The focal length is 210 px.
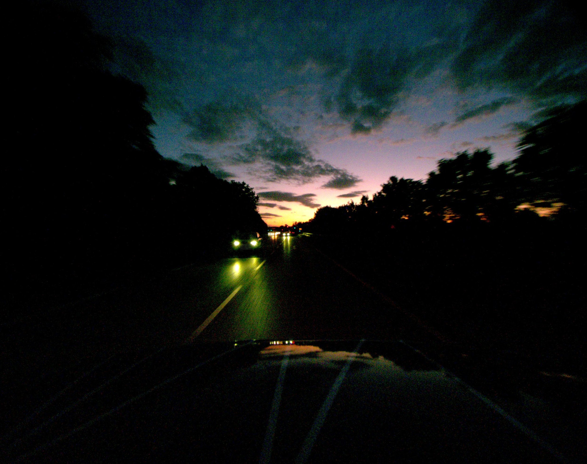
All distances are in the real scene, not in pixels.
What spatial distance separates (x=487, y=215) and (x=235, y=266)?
76.9 ft

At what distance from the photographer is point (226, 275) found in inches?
330

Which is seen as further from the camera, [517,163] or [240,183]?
[240,183]

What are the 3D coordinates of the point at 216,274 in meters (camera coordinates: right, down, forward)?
(-3.13, 1.74, 8.61)

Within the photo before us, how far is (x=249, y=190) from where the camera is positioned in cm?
6233

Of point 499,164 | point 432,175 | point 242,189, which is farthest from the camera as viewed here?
point 242,189

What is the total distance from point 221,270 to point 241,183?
195 ft

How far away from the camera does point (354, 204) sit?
2548 inches

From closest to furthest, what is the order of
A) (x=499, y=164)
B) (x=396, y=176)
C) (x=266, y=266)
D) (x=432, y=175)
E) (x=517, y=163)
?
(x=266, y=266)
(x=517, y=163)
(x=499, y=164)
(x=432, y=175)
(x=396, y=176)

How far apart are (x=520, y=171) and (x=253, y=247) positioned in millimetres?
22176

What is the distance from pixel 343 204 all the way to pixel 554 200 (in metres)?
52.9

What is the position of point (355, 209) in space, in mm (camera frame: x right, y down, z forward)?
(18006, -6659, 63321)

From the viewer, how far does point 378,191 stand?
1689 inches

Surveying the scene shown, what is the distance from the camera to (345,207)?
68156 millimetres

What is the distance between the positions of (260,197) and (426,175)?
4739 cm

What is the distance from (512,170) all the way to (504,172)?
519 centimetres

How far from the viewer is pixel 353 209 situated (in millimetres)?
63305

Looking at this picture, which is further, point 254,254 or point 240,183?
point 240,183

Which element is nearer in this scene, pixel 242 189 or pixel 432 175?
pixel 432 175

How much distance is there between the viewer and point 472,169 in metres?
21.5

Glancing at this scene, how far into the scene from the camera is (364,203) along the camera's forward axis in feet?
174

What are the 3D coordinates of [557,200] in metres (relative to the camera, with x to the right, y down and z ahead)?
(21.46, -2.58, 17.67)

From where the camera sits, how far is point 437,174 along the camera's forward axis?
2354 centimetres
